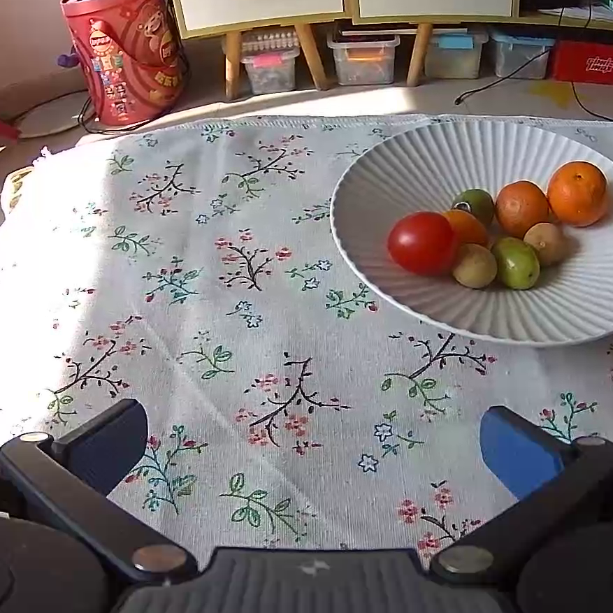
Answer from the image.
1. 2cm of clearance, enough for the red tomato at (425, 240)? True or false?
false
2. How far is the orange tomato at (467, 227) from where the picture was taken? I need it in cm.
Close to 29.5cm.
